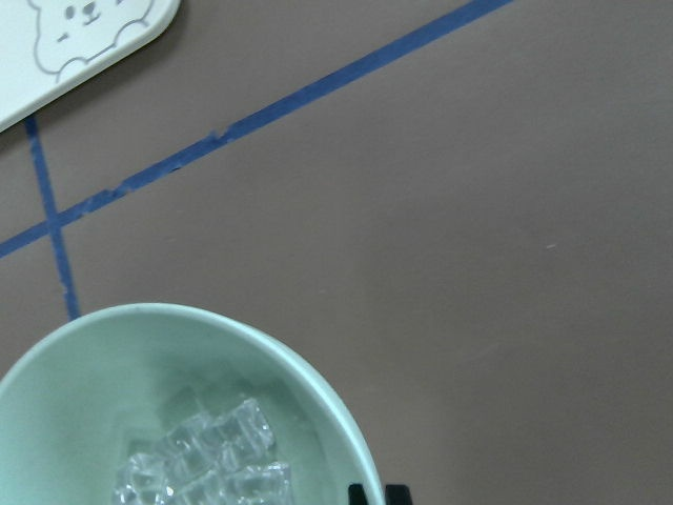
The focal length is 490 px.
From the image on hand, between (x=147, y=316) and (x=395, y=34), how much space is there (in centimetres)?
18.9

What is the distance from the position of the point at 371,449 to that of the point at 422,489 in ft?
0.10

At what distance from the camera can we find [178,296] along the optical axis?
28.8 centimetres

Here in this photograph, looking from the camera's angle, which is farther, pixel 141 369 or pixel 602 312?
pixel 602 312

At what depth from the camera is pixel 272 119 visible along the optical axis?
0.28m

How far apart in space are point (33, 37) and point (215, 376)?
0.29 meters

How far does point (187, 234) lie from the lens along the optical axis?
0.29 metres

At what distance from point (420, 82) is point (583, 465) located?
19.9 centimetres

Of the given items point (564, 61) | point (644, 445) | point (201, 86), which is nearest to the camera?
point (644, 445)

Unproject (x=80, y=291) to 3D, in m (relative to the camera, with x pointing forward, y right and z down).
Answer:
(0.311, -0.165, 0.026)

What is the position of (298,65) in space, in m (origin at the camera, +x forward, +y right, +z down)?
(0.275, -0.022, -0.105)

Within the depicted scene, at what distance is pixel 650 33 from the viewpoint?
8.72 inches

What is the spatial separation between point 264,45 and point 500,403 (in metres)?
0.23

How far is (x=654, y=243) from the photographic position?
8.49 inches

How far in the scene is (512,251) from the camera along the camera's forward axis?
9.20 inches

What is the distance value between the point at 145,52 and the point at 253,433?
0.25m

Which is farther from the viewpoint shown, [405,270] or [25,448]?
[405,270]

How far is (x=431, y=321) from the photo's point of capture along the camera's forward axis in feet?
0.80

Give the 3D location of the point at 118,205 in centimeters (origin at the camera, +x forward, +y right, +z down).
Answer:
(30.6, -13.8, -2.8)

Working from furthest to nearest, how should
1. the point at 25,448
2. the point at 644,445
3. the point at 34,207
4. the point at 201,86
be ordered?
the point at 34,207 > the point at 201,86 > the point at 644,445 > the point at 25,448

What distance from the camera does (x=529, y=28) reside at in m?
0.24

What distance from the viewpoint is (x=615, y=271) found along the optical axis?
22.0 cm

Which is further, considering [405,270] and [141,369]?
[405,270]
